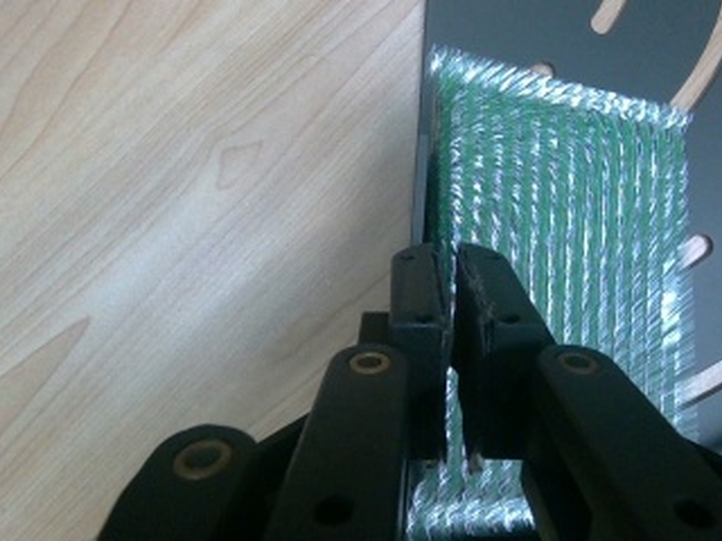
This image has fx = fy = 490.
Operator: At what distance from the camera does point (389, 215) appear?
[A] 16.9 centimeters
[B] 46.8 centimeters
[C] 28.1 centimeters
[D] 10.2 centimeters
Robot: [A]
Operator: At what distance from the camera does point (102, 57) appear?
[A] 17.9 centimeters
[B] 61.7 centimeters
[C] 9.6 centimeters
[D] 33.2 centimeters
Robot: [A]
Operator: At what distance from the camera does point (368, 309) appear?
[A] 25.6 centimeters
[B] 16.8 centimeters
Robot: [B]
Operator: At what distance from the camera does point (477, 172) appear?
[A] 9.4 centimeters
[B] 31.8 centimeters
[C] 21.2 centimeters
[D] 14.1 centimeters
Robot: [D]
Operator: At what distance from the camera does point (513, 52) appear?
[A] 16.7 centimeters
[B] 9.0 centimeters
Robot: [A]
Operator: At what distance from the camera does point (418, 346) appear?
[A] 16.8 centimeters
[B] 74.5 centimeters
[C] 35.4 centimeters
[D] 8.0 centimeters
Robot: [D]
